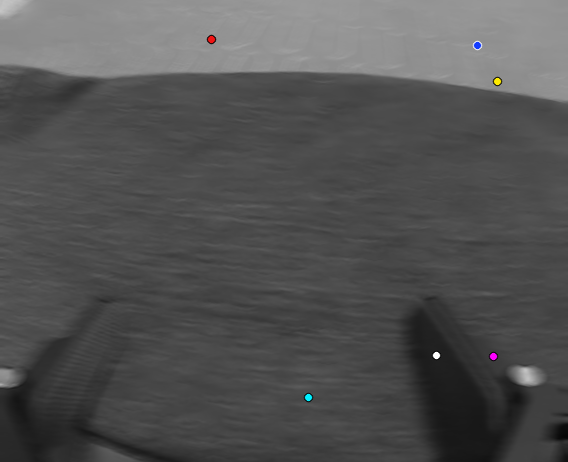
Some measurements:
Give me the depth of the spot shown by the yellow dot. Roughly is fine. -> 27 cm
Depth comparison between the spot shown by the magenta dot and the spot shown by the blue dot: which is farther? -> the spot shown by the blue dot
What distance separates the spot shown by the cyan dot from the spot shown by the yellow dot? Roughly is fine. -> 32 cm
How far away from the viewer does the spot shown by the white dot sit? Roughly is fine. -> 9 cm
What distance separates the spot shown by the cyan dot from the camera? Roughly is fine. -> 10 cm
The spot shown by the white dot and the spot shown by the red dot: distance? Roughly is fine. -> 28 cm
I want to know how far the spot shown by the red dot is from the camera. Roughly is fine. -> 26 cm
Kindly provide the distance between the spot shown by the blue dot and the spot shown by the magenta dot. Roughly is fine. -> 37 cm
